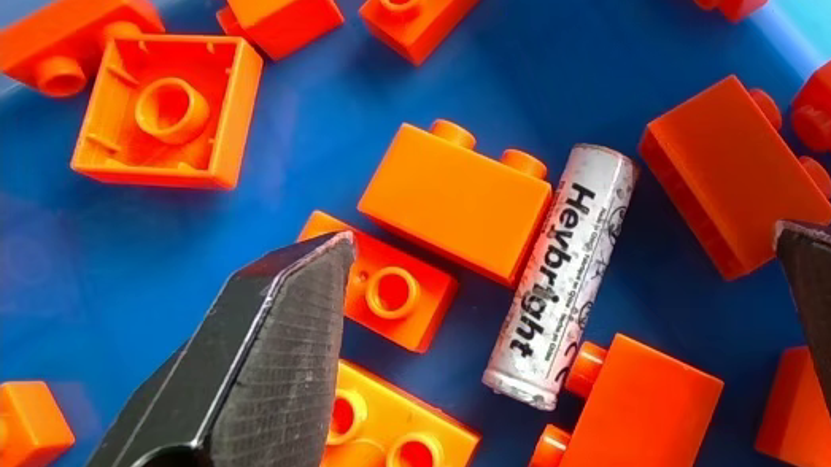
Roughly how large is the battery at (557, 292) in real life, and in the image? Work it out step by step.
True span: about 5.1 cm
Edge pixels: (516, 399), (613, 151)
Apparent span = sqrt((613 - 516)^2 + (399 - 151)^2) = 266 px
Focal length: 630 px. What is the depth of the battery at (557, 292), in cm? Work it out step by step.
Distance = focal length * true span / apparent span = 630 * 5.1 / 266 = 12.1 cm
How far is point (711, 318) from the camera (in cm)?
12.6
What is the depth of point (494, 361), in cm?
11.7
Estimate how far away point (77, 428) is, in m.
0.13
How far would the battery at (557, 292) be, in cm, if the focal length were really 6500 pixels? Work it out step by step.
Distance = focal length * true span / apparent span = 6500 * 5.1 / 266 = 124.6 cm
